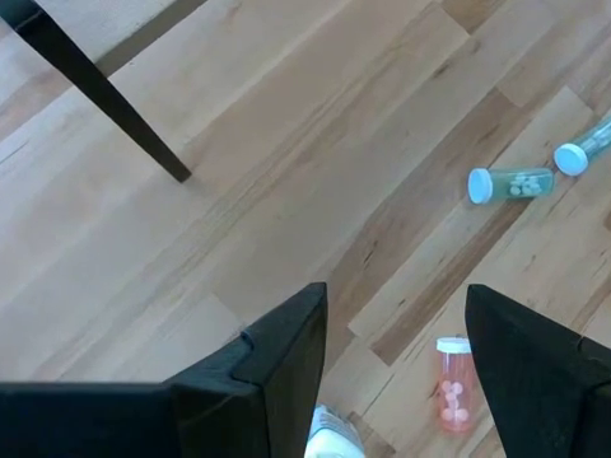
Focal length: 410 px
Q1. If this photo were rotated 90 degrees clockwise, would the white bottle near (331, 434) be below or above the white cap near (569, 154)?
A1. above

Q2. If the image were rotated by four quarter turns, would the pink bottle near (456, 382) sit on the right or left?
A2. right

Q3. Imagine a barrier running down the left edge of the frame. Which would be nearer to it sideways, the pink bottle near (456, 382) or the white bottle near (331, 434)?
A3. the white bottle

Q4. Sorting by position in the frame with the lowest in the image listed first, which of the white cap near (569, 154) or the pink bottle near (456, 382) comes first?
A4. the pink bottle

